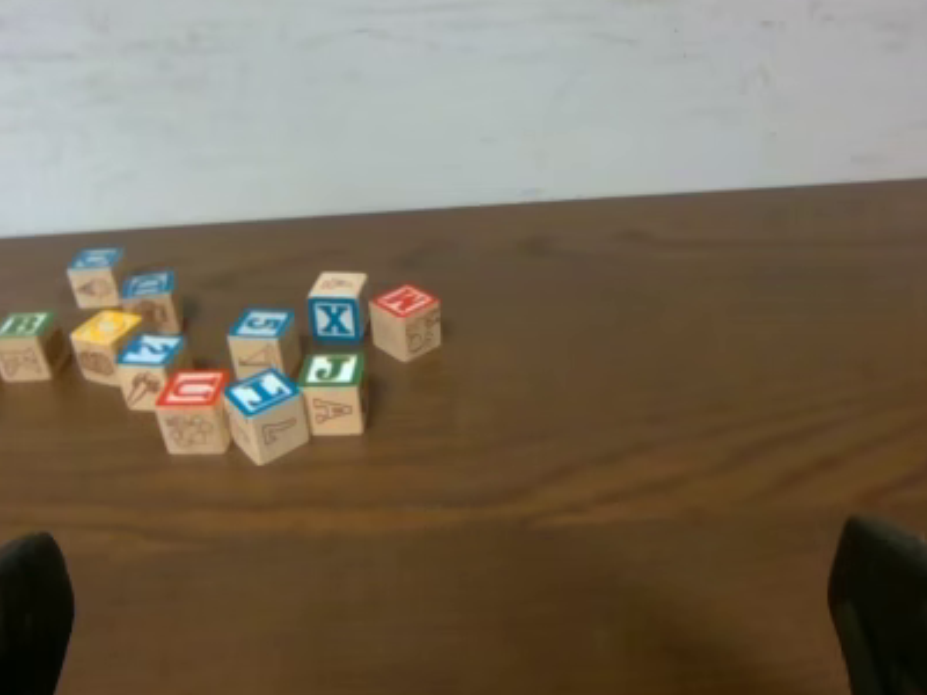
Sideways distance, fingertips to the cube at x=188, y=406?
Answer: Left by 120 millimeters
Along the approach direction, how far must the gripper still advance to reach the cube at x=188, y=406?
Answer: 238 millimeters
